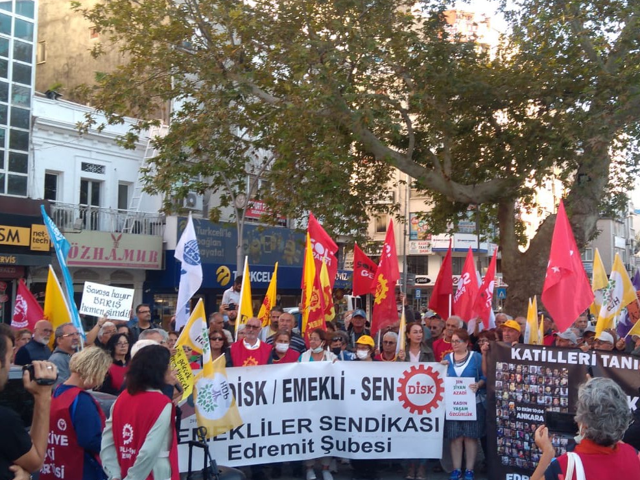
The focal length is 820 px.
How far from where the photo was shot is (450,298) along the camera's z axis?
13604 millimetres

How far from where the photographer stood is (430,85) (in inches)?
636

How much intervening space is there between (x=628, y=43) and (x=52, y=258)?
16.2 m

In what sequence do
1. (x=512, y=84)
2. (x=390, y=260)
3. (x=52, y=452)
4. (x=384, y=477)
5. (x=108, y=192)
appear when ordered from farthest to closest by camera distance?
(x=108, y=192) > (x=512, y=84) > (x=390, y=260) > (x=384, y=477) > (x=52, y=452)

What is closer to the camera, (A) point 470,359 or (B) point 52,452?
(B) point 52,452

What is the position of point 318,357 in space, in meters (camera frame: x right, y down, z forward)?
(-0.01, 1.37, 9.53)

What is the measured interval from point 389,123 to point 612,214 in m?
9.14

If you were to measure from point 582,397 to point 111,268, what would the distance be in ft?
75.1

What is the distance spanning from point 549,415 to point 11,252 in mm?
20381

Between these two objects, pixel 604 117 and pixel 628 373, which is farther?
pixel 604 117

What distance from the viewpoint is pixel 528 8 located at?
15.9 metres

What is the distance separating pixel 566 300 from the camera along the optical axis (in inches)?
361

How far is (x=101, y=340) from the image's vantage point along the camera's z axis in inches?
391

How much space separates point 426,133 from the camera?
17.1m

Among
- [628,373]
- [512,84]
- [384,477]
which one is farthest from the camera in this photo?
[512,84]

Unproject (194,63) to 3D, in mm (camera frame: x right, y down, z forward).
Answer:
(-2449, -3442, 15971)

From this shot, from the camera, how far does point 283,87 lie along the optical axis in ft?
53.3

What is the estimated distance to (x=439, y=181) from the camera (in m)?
16.6

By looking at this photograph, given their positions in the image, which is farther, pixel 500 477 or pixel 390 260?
pixel 390 260

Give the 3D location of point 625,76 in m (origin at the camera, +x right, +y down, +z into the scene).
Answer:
(5.22, -2.79, 13.91)

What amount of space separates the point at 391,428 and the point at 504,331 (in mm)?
1897

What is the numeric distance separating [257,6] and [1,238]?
10.2 m

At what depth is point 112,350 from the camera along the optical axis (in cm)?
819
